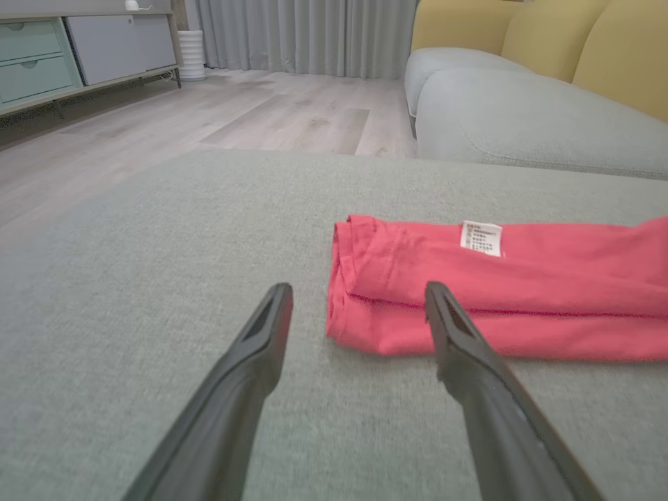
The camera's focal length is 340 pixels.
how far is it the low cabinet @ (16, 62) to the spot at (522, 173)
6.7 feet

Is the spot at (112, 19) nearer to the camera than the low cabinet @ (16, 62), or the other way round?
the low cabinet @ (16, 62)

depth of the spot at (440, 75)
4.3 feet

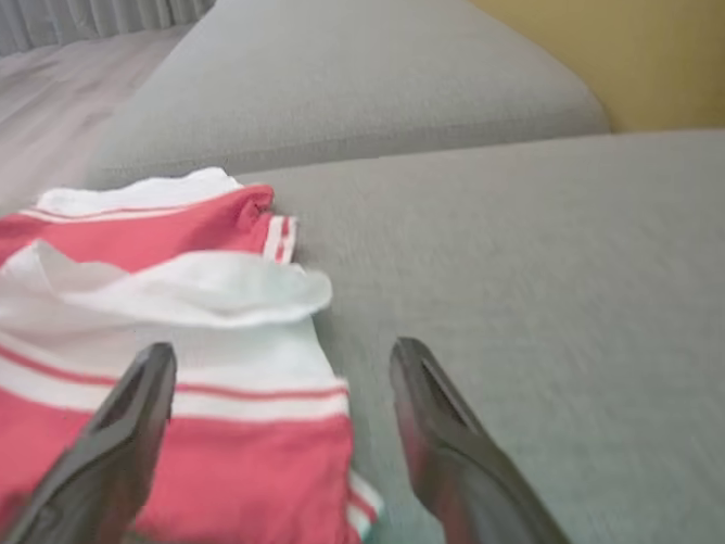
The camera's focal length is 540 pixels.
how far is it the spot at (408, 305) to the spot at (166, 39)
10.5 feet

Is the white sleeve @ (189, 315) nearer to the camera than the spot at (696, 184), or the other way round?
the white sleeve @ (189, 315)

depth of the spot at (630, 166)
1.1 feet

